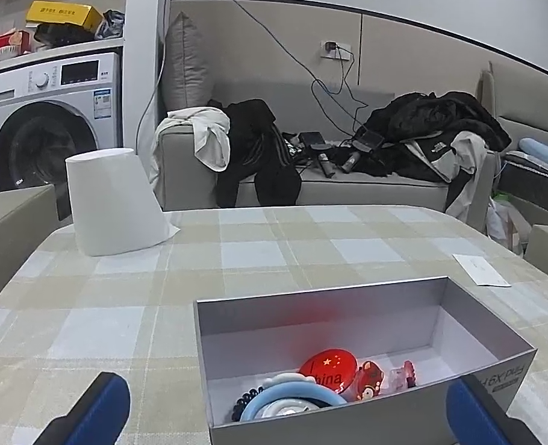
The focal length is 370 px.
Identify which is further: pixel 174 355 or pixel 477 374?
pixel 174 355

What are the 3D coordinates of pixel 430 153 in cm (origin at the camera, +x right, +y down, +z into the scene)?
(63.8, -29.8, 142.0)

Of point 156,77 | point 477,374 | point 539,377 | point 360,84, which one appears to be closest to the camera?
point 477,374

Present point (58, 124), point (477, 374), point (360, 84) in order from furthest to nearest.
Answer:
point (360, 84) > point (58, 124) > point (477, 374)

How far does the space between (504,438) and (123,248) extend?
1.433 ft

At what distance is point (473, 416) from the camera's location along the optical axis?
81 millimetres

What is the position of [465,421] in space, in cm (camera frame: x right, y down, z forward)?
(5.5, 5.6, 8.5)

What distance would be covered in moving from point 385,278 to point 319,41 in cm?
175.4

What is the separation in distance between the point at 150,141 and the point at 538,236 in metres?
1.276

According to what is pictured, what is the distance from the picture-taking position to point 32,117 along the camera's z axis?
1.135m

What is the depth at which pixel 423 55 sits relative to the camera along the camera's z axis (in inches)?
74.29

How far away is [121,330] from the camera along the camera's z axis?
0.281 metres

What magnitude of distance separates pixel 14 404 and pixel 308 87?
70.27 inches

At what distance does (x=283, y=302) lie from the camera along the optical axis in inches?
8.81

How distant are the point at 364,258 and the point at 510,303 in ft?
0.596

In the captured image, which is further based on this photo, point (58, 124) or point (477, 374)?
point (58, 124)

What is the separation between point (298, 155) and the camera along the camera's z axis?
4.588 feet

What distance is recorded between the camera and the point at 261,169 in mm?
1290

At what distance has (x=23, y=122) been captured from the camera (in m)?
1.134

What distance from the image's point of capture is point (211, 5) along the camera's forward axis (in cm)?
164.4

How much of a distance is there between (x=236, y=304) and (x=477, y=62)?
2.406 m

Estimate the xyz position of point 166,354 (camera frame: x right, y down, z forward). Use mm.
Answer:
(-81, 96, 256)

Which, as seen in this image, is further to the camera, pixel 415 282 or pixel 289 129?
pixel 289 129
